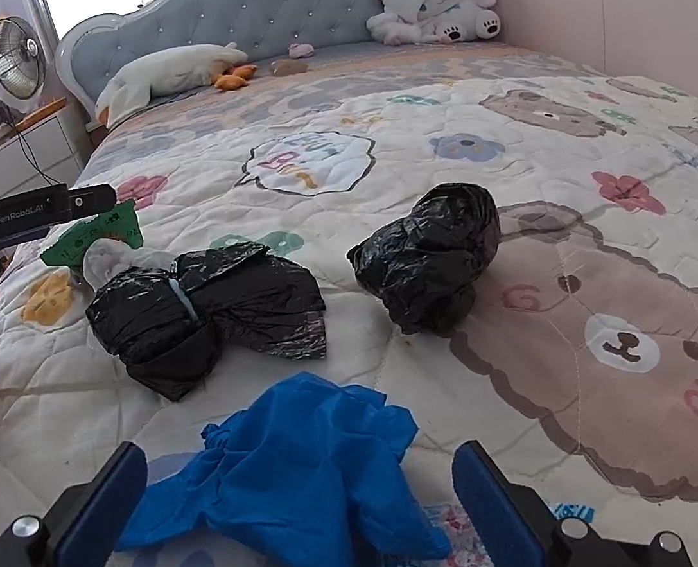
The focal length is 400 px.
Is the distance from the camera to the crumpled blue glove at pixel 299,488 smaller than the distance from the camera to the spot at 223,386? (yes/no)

yes

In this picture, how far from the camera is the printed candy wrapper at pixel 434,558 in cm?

9

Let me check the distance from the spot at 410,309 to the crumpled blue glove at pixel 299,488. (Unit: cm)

10

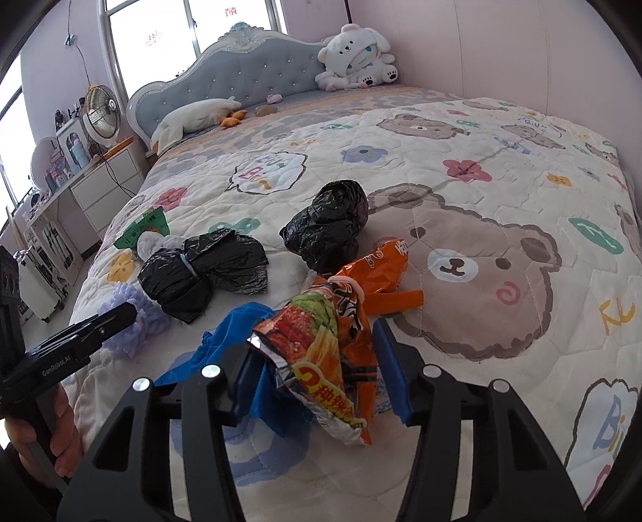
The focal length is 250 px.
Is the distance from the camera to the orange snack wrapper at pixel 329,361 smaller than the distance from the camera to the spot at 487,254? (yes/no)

yes

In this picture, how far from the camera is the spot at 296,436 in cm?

11

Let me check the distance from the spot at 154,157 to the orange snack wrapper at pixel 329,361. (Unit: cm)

204

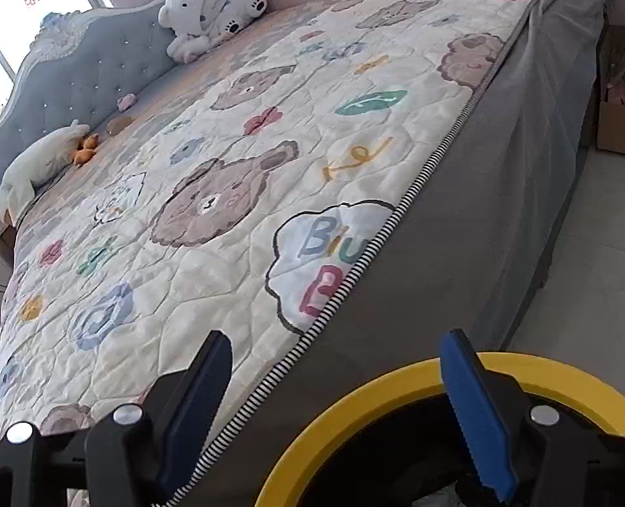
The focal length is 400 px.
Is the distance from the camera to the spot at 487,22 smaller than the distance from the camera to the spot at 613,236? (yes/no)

yes

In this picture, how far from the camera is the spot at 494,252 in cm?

46

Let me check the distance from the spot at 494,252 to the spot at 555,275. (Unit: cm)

48

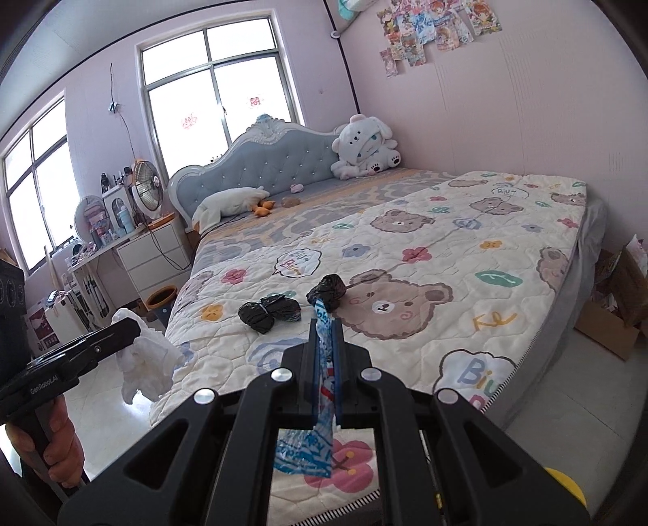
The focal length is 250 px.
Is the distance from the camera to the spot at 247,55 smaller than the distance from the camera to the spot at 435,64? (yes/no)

no

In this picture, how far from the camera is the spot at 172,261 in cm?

175

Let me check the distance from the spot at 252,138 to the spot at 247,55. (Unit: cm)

105

